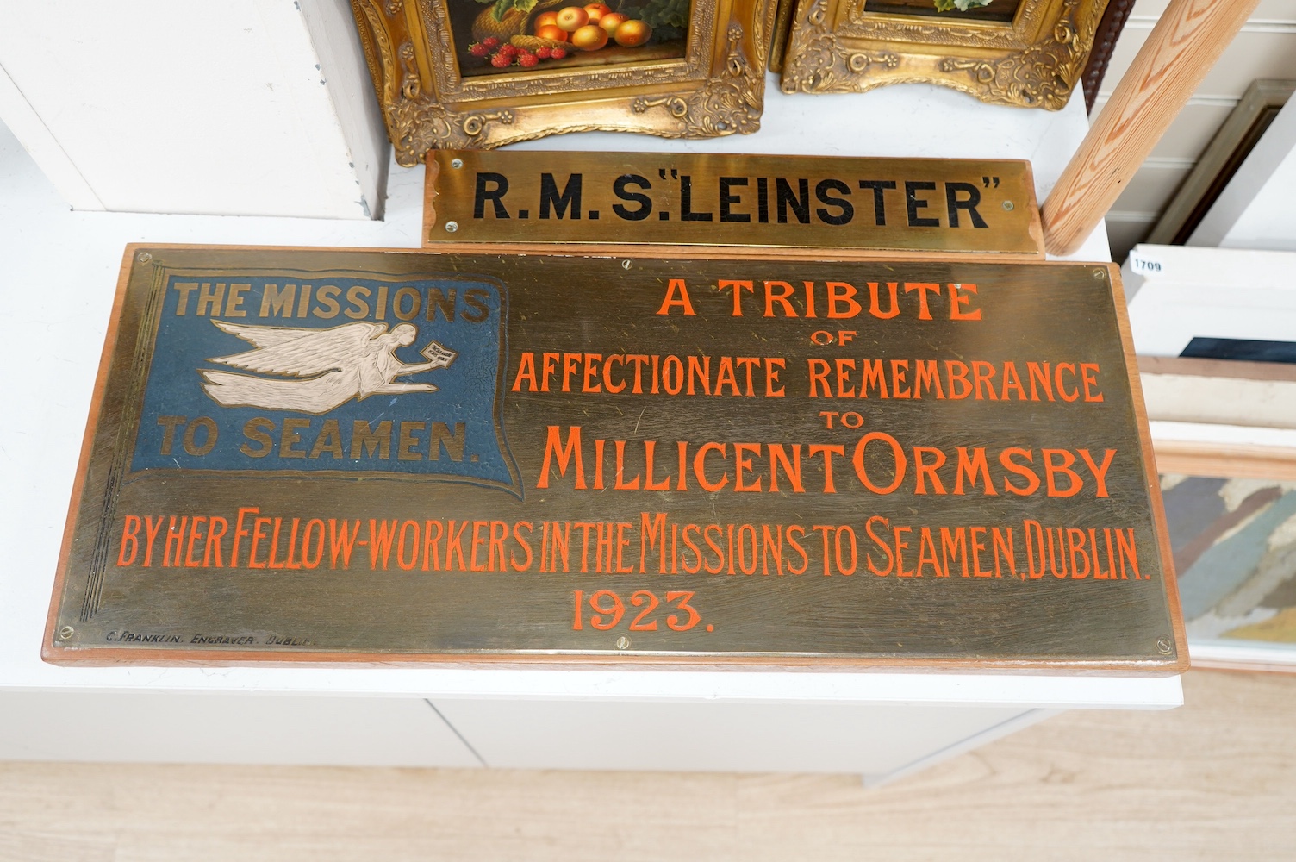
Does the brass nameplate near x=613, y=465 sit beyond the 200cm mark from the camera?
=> no
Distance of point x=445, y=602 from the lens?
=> 82.3cm
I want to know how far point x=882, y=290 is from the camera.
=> 91.0cm
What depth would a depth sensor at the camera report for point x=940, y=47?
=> 96.4cm
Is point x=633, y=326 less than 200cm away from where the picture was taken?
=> yes
